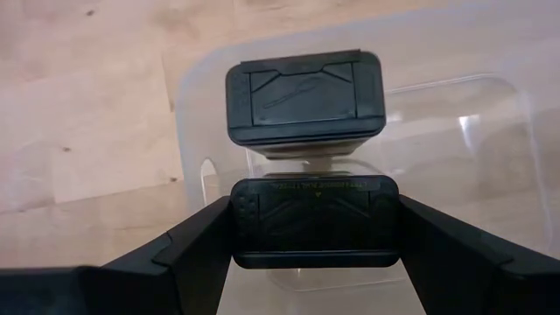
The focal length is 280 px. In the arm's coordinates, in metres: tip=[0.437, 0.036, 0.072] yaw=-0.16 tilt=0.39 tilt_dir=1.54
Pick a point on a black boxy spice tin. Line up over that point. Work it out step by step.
Black boxy spice tin: at (315, 220)
Going straight down, the gripper lands at: (308, 209)
Offset right in the picture ≈ 0.002 m
Offset up in the picture ≈ -0.001 m
Picture right, in the arm's axes = (cos(yaw), sin(yaw)) = (cos(-0.16), sin(-0.16)) = (0.987, -0.159)
Picture up, in the arm's axes = (-sin(yaw), cos(yaw)) = (0.159, 0.987)
Move = offset right * picture right + offset up * picture up = 0.002 * (0.987, -0.159) + (-0.001) * (0.159, 0.987) = (0.002, -0.001) m
New position = tip + move = (0.437, 0.036) + (0.002, -0.001) = (0.439, 0.035) m
Distance to move = sqrt(0.002^2 + (-0.001)^2) = 0.002 m
Lined up before moving (within 0.02 m)? 0.002 < 0.02, so yes
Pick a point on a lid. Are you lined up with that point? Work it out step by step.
Lid: at (247, 220)
Going straight down, the gripper lands at: (308, 209)
Offset right in the picture ≈ -0.020 m
Offset up in the picture ≈ -0.001 m
Picture right, in the arm's axes = (cos(yaw), sin(yaw)) = (cos(-0.16), sin(-0.16)) = (0.987, -0.159)
Picture up, in the arm's axes = (-sin(yaw), cos(yaw)) = (0.159, 0.987)
Move = offset right * picture right + offset up * picture up = -0.020 * (0.987, -0.159) + (-0.001) * (0.159, 0.987) = (-0.020, 0.002) m
New position = tip + move = (0.437, 0.036) + (-0.020, 0.002) = (0.417, 0.038) m
Distance to move = sqrt((-0.020)^2 + 0.002^2) = 0.02010 m
Lined up (within 0.02 m)? 0.02010 >= 0.02, so no
